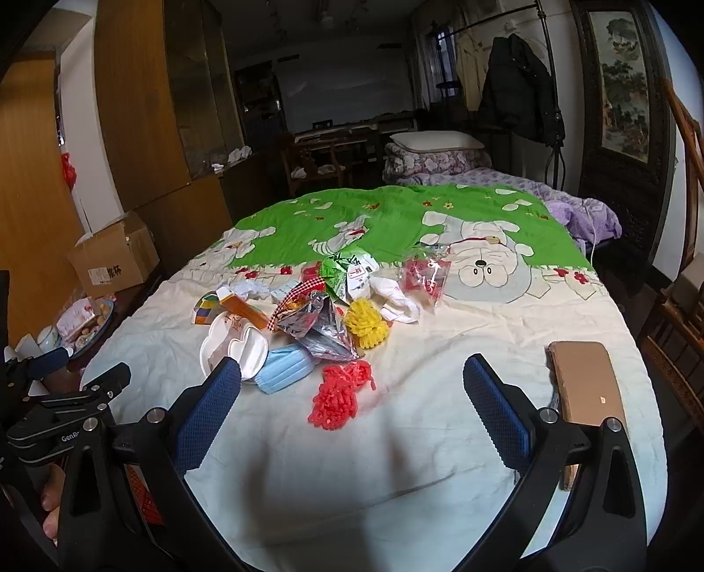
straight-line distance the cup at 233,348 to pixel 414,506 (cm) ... 22.0
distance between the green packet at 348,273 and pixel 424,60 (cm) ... 383.8
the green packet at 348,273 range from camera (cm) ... 35.6
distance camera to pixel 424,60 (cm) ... 264.0
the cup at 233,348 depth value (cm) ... 24.7
